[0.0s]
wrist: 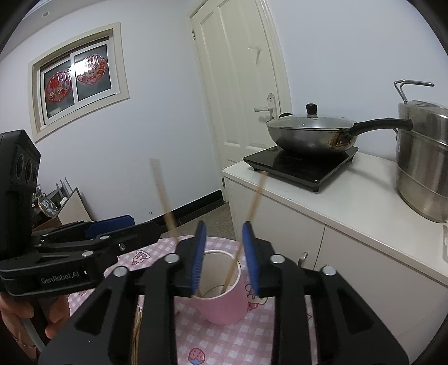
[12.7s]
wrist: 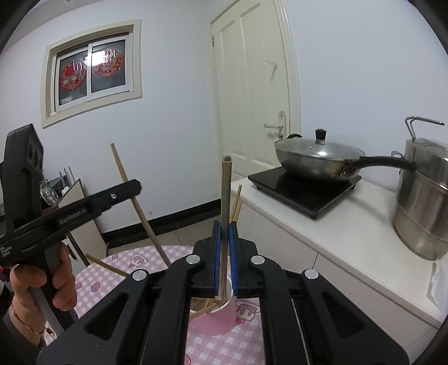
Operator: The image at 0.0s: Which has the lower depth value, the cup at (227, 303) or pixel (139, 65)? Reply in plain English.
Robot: the cup at (227, 303)
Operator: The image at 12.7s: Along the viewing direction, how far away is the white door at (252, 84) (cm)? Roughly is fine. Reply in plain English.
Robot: Around 103 cm.
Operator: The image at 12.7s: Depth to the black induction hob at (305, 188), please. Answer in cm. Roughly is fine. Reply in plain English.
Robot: Roughly 46 cm.
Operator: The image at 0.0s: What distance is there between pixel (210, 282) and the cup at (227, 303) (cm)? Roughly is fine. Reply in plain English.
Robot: Somewhere around 9 cm.
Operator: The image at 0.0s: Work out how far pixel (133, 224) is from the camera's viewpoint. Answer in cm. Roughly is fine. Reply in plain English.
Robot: That's 17 cm.
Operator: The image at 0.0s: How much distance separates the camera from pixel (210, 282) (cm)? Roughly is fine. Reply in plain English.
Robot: Pixel (210, 282) sits about 25 cm away.
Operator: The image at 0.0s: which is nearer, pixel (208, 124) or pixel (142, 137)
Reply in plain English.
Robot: Pixel (142, 137), I think.
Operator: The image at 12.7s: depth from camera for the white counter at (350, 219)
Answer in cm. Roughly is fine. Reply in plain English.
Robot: 36 cm, roughly.
